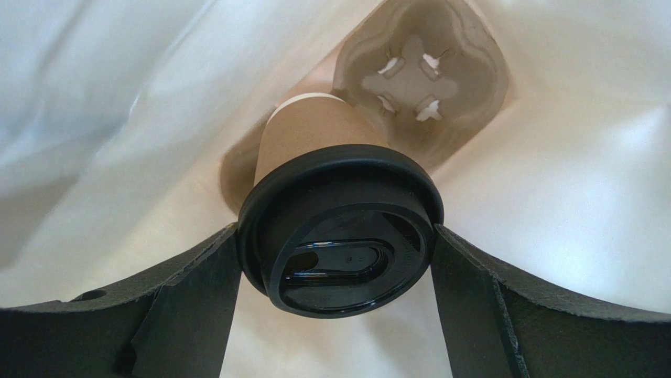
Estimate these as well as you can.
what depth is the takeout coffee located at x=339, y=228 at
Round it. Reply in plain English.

About 0.12 metres.

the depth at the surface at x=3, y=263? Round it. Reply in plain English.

Somewhere near 0.23 metres.

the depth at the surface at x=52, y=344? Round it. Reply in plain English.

That's 0.05 metres.

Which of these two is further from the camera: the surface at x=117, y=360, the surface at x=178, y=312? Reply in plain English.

That's the surface at x=178, y=312.

